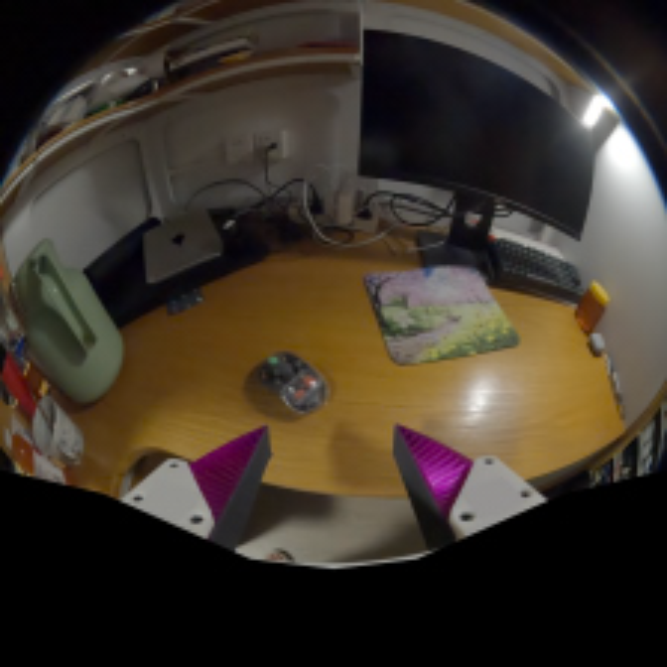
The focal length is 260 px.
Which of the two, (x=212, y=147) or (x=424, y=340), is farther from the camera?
(x=212, y=147)

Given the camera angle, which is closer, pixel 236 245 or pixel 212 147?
pixel 236 245

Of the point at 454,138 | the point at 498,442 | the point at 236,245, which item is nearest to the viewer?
the point at 498,442

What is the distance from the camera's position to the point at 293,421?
0.999 ft

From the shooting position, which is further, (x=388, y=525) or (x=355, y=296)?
(x=388, y=525)

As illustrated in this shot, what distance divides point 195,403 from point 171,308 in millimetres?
219

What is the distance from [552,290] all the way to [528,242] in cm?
20.3

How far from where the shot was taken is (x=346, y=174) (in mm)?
575

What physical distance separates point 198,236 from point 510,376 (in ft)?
2.233

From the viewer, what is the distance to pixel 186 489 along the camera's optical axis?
7.5 centimetres

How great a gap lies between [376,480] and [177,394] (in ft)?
0.950

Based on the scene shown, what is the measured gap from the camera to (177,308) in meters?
0.425

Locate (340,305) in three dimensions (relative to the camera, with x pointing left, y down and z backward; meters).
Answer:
(-0.012, -0.046, -0.441)

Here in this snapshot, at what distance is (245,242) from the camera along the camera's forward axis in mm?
526

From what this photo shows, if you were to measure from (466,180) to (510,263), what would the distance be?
223mm

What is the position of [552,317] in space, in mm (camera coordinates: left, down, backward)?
(-511, -36, -443)

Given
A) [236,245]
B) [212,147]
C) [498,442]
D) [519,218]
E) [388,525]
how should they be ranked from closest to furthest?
[498,442]
[236,245]
[212,147]
[519,218]
[388,525]

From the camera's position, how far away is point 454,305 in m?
0.444

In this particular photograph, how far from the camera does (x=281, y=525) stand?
810 mm

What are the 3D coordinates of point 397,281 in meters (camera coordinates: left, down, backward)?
(-0.121, -0.098, -0.482)

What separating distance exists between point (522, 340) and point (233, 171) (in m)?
0.850

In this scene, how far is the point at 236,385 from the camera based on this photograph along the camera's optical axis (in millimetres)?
334

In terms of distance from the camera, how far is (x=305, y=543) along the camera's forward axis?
0.762m
